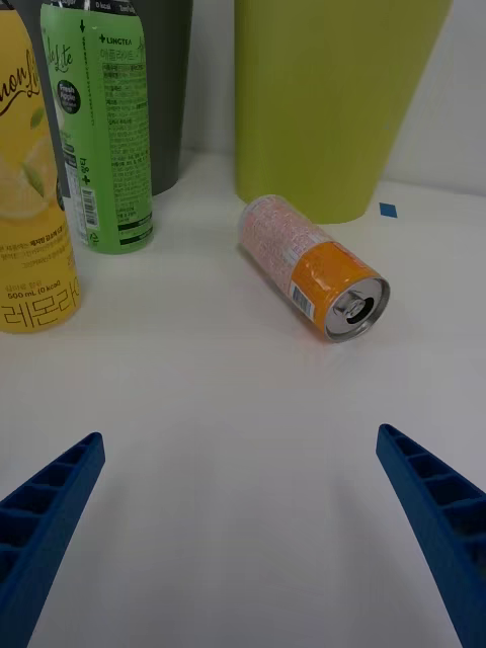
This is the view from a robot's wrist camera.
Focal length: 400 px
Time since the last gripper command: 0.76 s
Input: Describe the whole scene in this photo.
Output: A white surface holds a yellow lemon drink bottle and a green bottle on the left, with a small can lying on its side to the right of them. Behind them stand a dark gray bin and a yellow-green bin. Blue gripper fingers show at the lower left and right edges.
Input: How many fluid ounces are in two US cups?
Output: Two US cups hold 16 US fluid ounces.
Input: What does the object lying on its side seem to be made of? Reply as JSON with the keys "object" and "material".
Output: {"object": "can", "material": "metal"}
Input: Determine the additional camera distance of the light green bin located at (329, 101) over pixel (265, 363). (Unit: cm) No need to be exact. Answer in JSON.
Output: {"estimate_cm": 8}
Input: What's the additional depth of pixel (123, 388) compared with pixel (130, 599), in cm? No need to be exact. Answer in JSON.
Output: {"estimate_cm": 8}
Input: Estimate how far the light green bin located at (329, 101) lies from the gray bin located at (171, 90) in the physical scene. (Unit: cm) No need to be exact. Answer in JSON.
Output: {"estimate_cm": 15}
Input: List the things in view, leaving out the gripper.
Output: Yellow bottle, green bottle, can, gray bin, yellow-green bin, small blue square
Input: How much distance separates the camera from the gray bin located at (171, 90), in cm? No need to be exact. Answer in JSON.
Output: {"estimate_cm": 38}
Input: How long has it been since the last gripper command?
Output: 0.76 s
